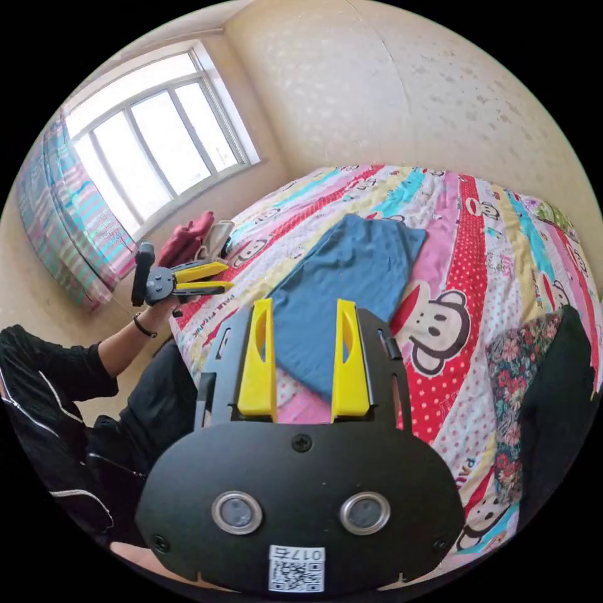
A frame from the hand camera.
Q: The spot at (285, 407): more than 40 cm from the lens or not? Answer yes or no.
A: No.
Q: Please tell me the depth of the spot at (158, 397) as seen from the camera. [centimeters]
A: 40 cm or so.
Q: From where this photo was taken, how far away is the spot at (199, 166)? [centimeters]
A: Looks like 120 cm.
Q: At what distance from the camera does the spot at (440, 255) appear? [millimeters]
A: That's 374 mm.
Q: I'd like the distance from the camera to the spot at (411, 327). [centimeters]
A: About 30 cm.
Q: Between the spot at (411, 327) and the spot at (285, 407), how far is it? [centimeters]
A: Around 28 cm.
